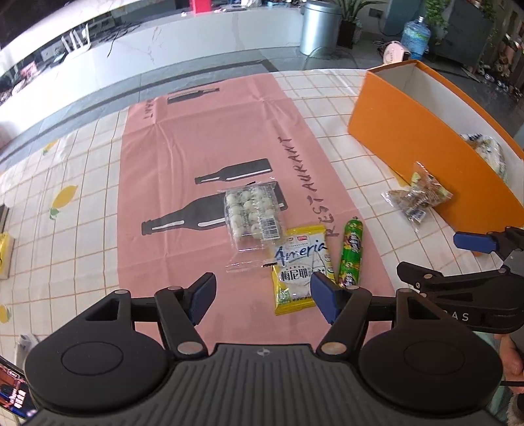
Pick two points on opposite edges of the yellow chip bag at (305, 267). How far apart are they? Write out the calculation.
Actual span: about 6.0 cm
Edge pixels: (272, 273), (331, 264)
Span in the image = sqrt((331 - 272)^2 + (273 - 264)^2) = 60 px
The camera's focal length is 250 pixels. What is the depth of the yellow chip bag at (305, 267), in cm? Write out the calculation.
Distance from the camera = focal length * actual span / span in the image = 250 * 6.0 / 60 = 25.0 cm
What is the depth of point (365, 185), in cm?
30.9
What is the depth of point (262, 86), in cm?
41.2
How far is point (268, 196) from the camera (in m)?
0.273
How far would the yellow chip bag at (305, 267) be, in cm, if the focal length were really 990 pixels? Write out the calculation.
Distance from the camera = focal length * actual span / span in the image = 990 * 6.0 / 60 = 99.0 cm
